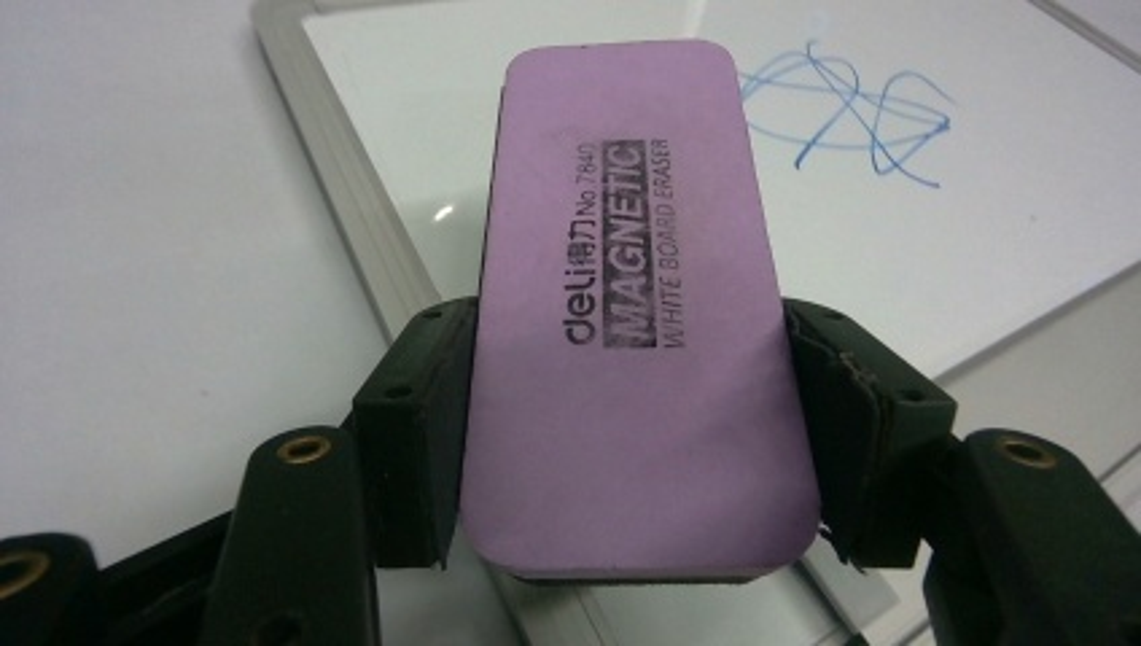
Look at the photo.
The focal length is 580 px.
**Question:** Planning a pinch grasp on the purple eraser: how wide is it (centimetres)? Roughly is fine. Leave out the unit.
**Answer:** 5

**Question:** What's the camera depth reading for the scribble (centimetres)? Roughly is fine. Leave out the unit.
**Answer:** 26

